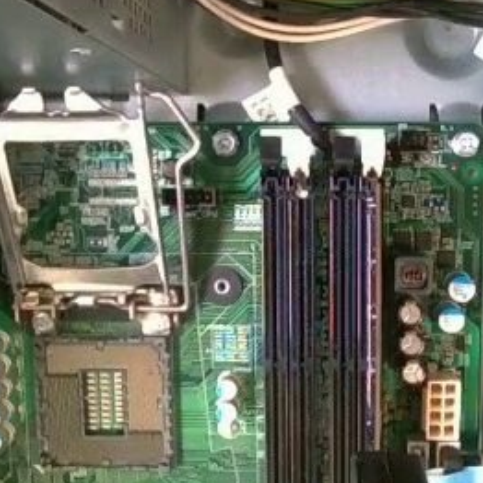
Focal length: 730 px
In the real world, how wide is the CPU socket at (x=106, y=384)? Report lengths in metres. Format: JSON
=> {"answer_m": 0.041}
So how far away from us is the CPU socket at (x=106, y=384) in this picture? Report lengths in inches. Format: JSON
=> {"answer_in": 9.0}
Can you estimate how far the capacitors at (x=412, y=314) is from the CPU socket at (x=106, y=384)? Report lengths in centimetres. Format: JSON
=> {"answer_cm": 9.8}
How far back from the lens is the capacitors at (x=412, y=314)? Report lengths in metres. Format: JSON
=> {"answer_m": 0.214}
